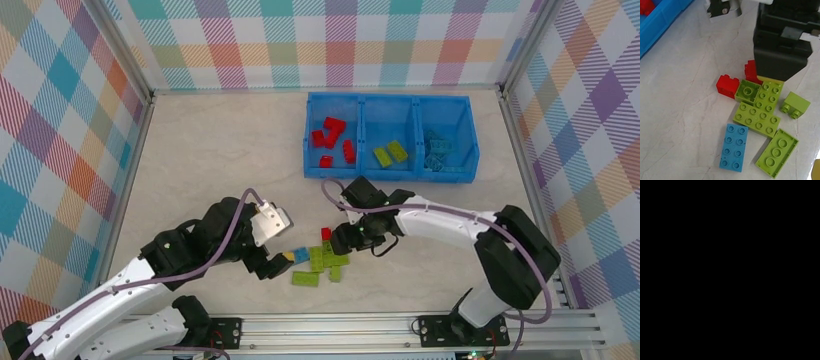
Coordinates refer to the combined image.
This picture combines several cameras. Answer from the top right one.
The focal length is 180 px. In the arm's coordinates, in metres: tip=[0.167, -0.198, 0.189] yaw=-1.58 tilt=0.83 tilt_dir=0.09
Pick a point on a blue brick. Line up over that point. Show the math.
Blue brick: at (734, 148)
Where the gripper would land: (735, 169)
Offset right in the picture ≈ -0.001 m
Offset up in the picture ≈ 0.029 m
Picture right, in the arm's axes = (cos(yaw), sin(yaw)) = (cos(-1.58), sin(-1.58)) = (-0.009, -1.000)
Picture up, in the arm's axes = (-sin(yaw), cos(yaw)) = (1.000, -0.009)
Move = offset right × picture right + offset up × picture up = -0.001 × (-0.009, -1.000) + 0.029 × (1.000, -0.009) = (0.029, 0.001) m
Goal = tip + move = (0.167, -0.198) + (0.029, 0.001) = (0.196, -0.197) m
Distance to move = √(0.029² + 0.001²) = 0.029 m
Already lined up (within 0.02 m)? 0.029 ≥ 0.02, so no
